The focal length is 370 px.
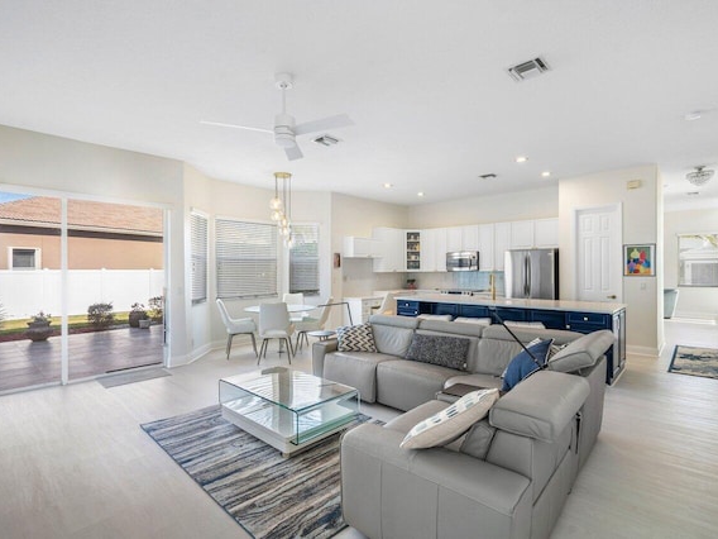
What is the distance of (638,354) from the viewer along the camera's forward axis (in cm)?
575

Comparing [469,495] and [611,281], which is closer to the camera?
[469,495]

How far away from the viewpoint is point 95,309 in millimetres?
5192

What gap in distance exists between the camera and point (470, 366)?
138 inches

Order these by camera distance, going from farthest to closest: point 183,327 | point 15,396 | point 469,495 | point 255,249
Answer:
point 255,249
point 183,327
point 15,396
point 469,495

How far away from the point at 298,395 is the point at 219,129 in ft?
10.0

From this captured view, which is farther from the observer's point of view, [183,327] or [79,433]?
[183,327]

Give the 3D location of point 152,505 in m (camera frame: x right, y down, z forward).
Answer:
(-1.25, 1.42, 2.21)

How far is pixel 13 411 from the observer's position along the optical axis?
3.63 m

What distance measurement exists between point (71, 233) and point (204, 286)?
6.66 feet

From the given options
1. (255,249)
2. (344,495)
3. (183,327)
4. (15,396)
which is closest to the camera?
(344,495)

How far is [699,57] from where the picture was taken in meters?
2.80

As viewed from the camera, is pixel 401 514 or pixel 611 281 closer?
pixel 401 514

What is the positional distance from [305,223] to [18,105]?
4.53 m

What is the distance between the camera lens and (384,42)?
2583mm

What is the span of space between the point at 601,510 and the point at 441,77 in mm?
3221

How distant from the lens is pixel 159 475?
8.33 ft

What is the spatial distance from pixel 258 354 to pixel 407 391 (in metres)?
3.10

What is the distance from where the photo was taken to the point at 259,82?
311cm

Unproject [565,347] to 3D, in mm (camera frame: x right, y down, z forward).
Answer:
(1594, 599, 2854)

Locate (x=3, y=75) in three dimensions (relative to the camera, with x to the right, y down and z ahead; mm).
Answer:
(-2914, -1589, 2992)

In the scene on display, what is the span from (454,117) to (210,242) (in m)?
4.56

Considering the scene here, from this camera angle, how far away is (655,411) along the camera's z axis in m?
3.59
